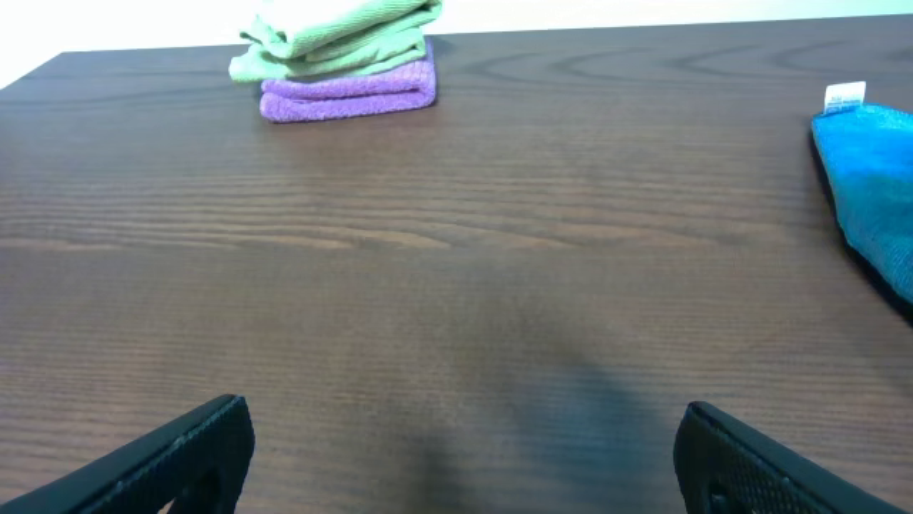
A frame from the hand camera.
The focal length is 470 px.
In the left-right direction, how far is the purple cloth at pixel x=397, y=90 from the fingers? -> Left by 5.5 cm.
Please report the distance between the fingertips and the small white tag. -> ~43.6 cm.
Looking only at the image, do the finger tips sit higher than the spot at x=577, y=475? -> Yes.
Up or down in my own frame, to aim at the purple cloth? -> Up.
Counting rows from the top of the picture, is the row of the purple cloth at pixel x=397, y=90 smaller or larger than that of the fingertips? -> Smaller.
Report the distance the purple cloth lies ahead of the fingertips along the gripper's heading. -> ~35.7 cm.
